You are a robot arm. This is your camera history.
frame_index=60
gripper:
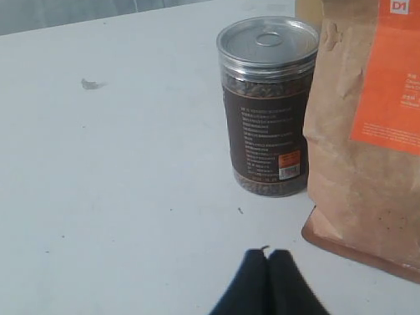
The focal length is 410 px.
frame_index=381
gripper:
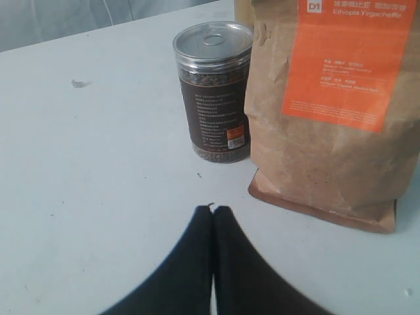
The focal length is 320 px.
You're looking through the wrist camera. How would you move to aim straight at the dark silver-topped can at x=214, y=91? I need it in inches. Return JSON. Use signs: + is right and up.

{"right_in": 0.1, "up_in": 0.7}

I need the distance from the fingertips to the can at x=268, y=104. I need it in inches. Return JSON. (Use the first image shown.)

{"value_in": 6.6}

